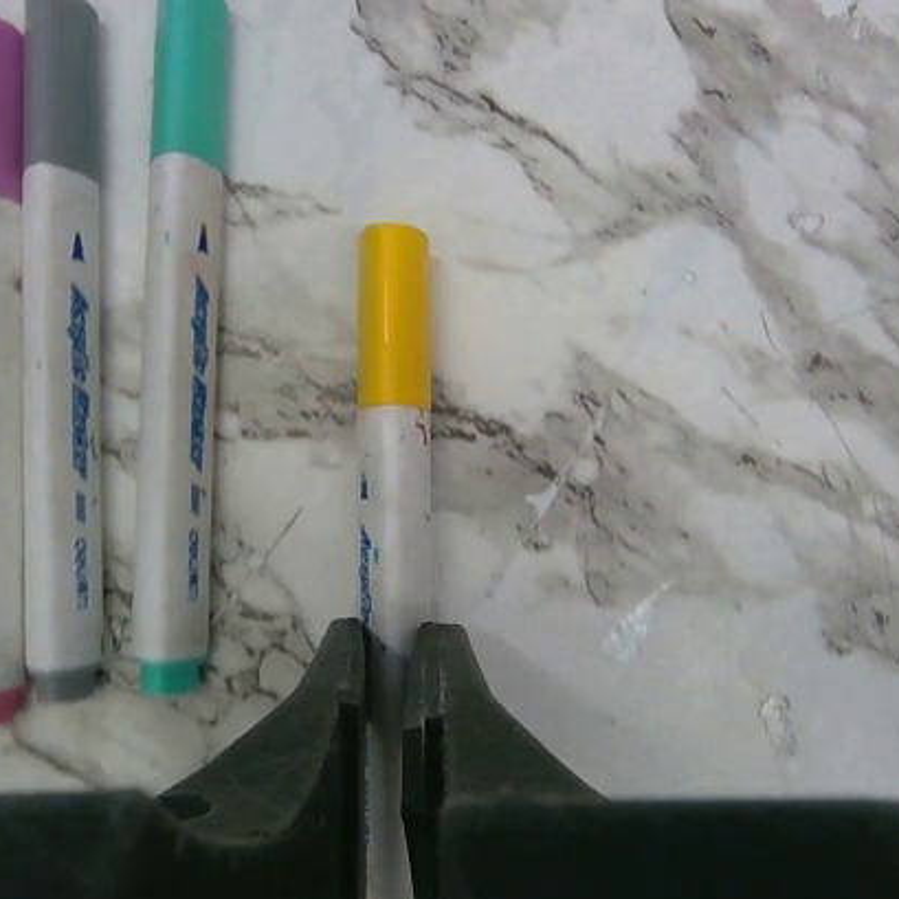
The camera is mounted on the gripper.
The length of the pen cap at <394, 253> is what? In cm, please. Round it.
Answer: About 3cm
is the pen cap at <394, 253> thinner than 2.2cm across
Answer: Yes
What depth does the camera see the green cap at <187, 97> at? In cm, please. Round it.
Answer: About 15cm
